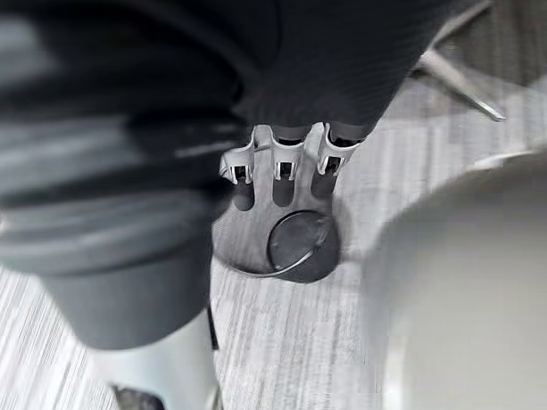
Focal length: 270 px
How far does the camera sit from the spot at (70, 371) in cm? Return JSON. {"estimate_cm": 72.6}
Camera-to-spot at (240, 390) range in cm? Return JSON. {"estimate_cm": 55.1}
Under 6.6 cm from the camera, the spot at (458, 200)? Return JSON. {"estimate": false}
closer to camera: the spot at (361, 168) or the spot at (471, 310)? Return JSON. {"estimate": "spot at (471, 310)"}
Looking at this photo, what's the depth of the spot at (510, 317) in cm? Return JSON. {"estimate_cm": 9.6}
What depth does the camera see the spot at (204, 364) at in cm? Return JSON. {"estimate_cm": 6.0}
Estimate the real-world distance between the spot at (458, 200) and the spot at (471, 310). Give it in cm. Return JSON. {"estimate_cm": 4.8}
